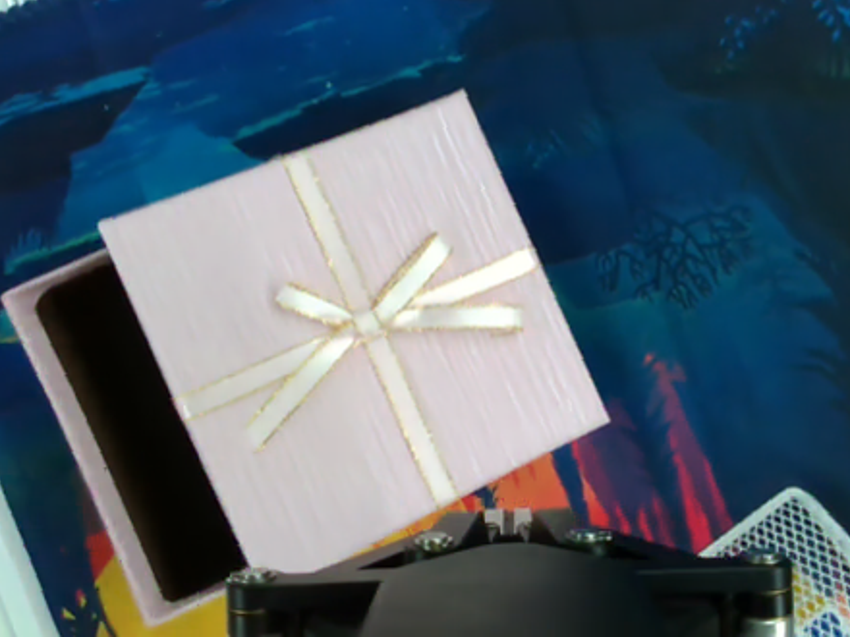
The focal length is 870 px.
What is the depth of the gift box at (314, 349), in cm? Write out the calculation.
True span ≈ 20.1 cm
Edges: (77, 455), (531, 254)
Span in the image = sqrt((531 - 77)^2 + (455 - 254)^2) = 497 px
Distance = focal length * true span / span in the image = 870 * 20.1 / 497 = 35.2 cm
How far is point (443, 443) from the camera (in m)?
0.344
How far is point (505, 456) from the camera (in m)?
0.350
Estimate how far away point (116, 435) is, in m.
0.366
